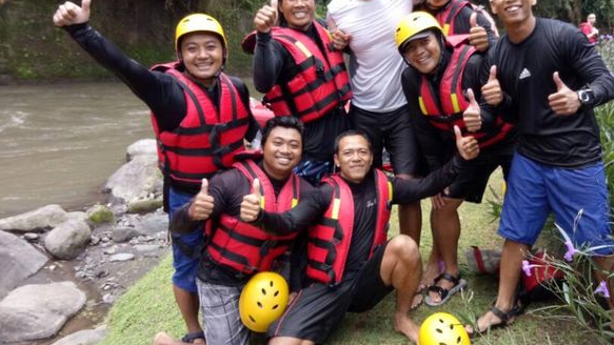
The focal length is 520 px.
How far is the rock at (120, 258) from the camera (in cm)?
578.9
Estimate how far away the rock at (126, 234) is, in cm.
621.1
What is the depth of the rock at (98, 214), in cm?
650.8
